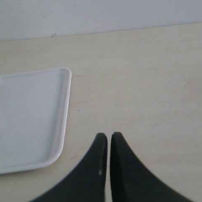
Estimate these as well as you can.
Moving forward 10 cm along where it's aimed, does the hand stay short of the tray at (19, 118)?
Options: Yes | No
Yes
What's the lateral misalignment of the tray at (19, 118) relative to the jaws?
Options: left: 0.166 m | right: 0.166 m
left: 0.166 m
